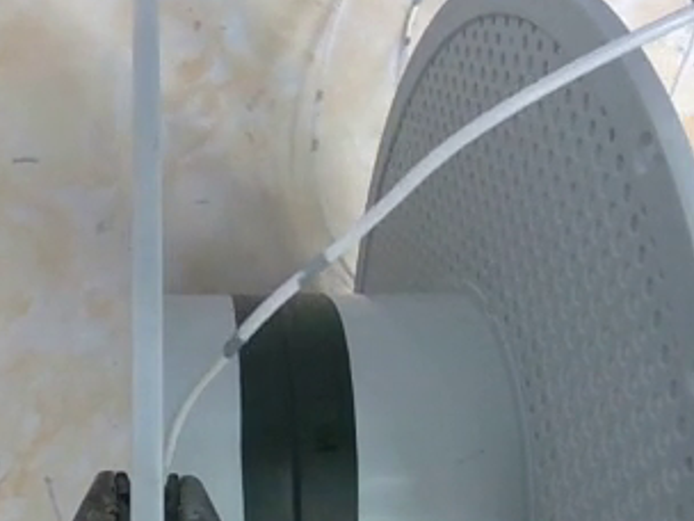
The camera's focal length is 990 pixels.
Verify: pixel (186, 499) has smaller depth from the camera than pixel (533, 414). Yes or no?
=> Yes
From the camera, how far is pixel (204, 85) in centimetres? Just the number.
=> 30.7
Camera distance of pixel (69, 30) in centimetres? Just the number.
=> 29.8
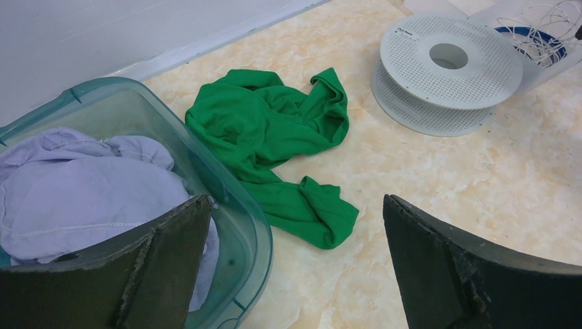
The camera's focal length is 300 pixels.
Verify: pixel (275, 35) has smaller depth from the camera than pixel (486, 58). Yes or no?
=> No
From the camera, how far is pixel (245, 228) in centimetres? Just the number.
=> 36.8
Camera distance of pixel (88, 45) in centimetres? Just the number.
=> 45.8
